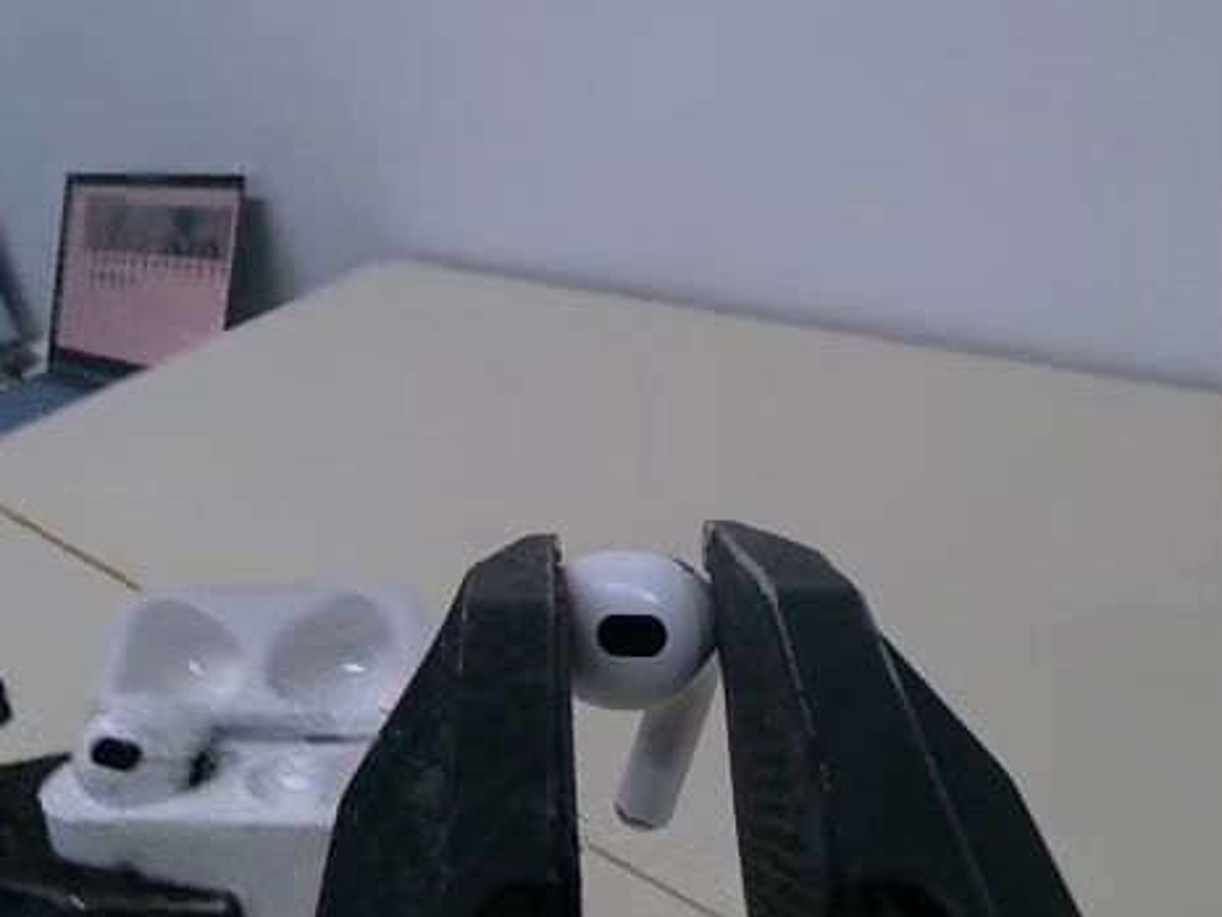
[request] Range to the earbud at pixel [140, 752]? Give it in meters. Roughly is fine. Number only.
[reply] 0.14
